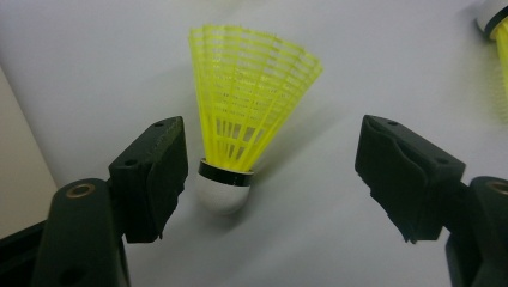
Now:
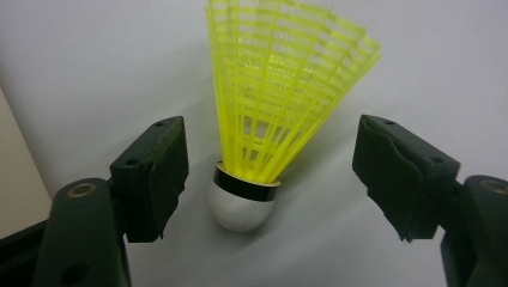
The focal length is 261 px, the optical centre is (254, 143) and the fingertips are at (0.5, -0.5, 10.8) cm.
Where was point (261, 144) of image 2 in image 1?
[236, 139]
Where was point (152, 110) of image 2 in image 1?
[145, 120]
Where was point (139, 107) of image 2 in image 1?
[134, 117]
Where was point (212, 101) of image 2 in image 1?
[195, 110]
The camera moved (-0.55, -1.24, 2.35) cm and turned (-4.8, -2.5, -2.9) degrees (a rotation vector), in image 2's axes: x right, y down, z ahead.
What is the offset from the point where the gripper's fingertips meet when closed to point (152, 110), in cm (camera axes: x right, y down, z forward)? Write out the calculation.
Same point in image 1: (145, 120)
Lens distortion: small
With the camera's turn undone = (145, 120) rotated by (4.8, 2.5, 2.9) degrees = (159, 93)
Shift in y = 93 − 110 = -17 px
Pixels from centre = 93 − 143 = -50 px
Depth = (focal length × move down − pixels from centre × move ahead) / shift = (261 × (-1.24) − (-50) × 2.35) / (-17) = (-323.64 − (-117.5)) / (-17) = -206.14 / (-17) = 12.1 cm
Right of the camera = (x − centre x) × depth / focal length = (152 − 254) × 12.1 / 261 = -4.7 cm
Down from the camera = (y − centre y) × depth / focal length = (110 − 143) × 12.1 / 261 = -1.5 cm
From the fingertips = (right, down, depth) − fingertips = (-4.7, -1.5, 12.1) − (0.5, -0.5, 10.8) = (-5.2, -1.0, 1.3) cm
Between the fingers? no
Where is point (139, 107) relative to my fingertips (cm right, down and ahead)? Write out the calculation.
Same point in image 1: (134, 117)
Lens distortion: small
With the camera's turn undone = (134, 117) rotated by (4.8, 2.5, 2.9) degrees = (148, 90)
Shift in y = 90 − 107 = -17 px
Pixels from centre = 90 − 143 = -53 px
Depth = (focal length × move down − pixels from centre × move ahead) / shift = (261 × (-1.24) − (-53) × 2.35) / (-17) = (-323.64 − (-124.55)) / (-17) = -199.09 / (-17) = 11.7 cm
Right of the camera = (x − centre x) × depth / focal length = (139 − 254) × 11.7 / 261 = -5.2 cm
Down from the camera = (y − centre y) × depth / focal length = (107 − 143) × 11.7 / 261 = -1.6 cm
From the fingertips = (right, down, depth) − fingertips = (-5.2, -1.6, 11.7) − (0.5, -0.5, 10.8) = (-5.7, -1.1, 0.9) cm
Between the fingers? no
